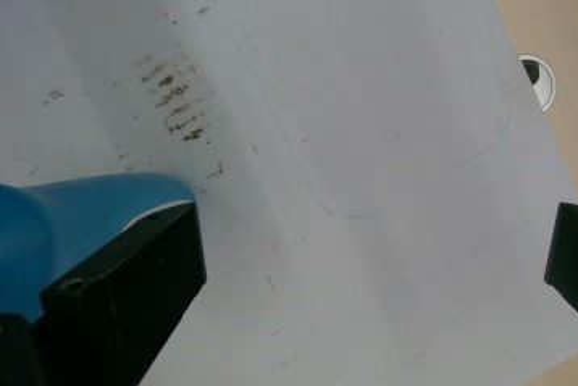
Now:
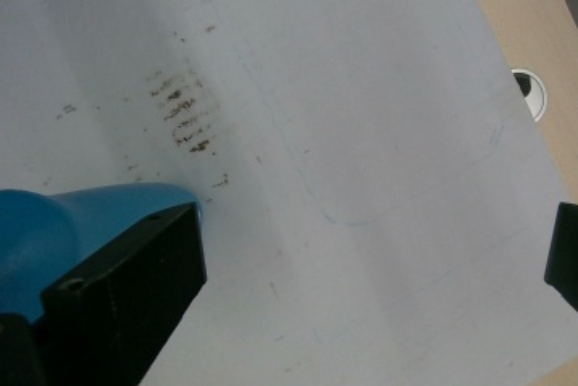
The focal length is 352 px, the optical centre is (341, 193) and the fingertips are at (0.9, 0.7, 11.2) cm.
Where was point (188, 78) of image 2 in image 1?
[180, 62]
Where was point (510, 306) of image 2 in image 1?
[512, 302]
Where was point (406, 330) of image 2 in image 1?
[405, 325]
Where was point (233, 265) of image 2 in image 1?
[229, 258]
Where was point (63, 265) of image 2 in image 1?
[39, 262]
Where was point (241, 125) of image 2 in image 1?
[236, 112]
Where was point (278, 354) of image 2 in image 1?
[275, 349]
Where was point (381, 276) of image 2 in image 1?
[381, 271]
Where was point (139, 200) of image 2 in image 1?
[129, 192]
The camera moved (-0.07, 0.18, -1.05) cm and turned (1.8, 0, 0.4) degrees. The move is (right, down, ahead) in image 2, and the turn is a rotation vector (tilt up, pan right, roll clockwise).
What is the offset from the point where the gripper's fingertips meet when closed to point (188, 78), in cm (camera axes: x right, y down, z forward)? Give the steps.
Match in image 1: (180, 62)
Lens distortion: small
Without the rotation = (180, 62) rotated by (-1.8, 0, -0.4) degrees = (181, 76)
Parallax in x = 181 - 188 = -7 px, too small to triangulate
Depth: about 27.9 cm
Right of the camera: about -12.3 cm
Down from the camera: about -9.2 cm
Offset = (right, down, depth) - fingertips = (-12.3, -9.2, 27.9) - (0.9, 0.7, 11.2) = (-13.2, -9.9, 16.7) cm
Between the fingers? no
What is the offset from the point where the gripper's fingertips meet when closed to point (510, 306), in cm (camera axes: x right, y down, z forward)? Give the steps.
Match in image 1: (512, 302)
Lens distortion: small
Without the rotation = (512, 302) rotated by (-1.8, 0, -0.4) degrees = (515, 313)
Parallax in y = 313 - 306 = 7 px, too small to triangulate
Depth: about 30.4 cm
Right of the camera = (x - centre x) * depth / focal length = (510 - 341) * 30.4 / 352 = 14.6 cm
Down from the camera = (y - centre y) * depth / focal length = (306 - 193) * 30.4 / 352 = 9.8 cm
Offset = (right, down, depth) - fingertips = (14.6, 9.8, 30.4) - (0.9, 0.7, 11.2) = (13.7, 9.1, 19.2) cm
Between the fingers? no
